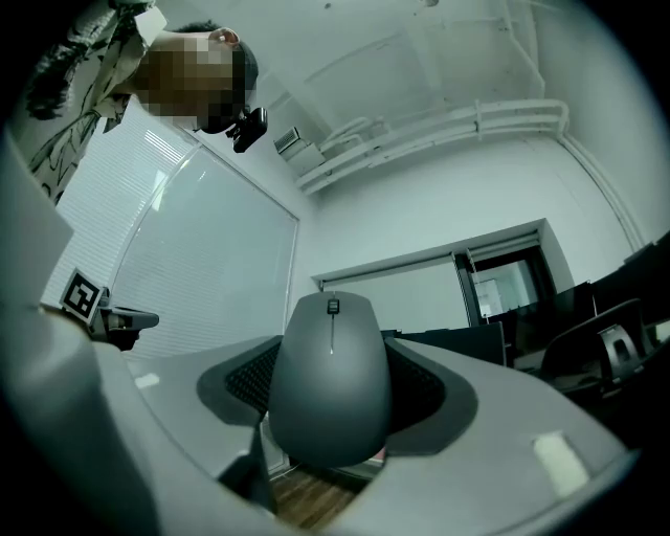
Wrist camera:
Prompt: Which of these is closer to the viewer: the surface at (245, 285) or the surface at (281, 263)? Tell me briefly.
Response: The surface at (245, 285) is closest.

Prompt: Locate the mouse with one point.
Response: (331, 376)

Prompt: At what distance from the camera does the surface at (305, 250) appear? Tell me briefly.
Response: 1.63 metres.

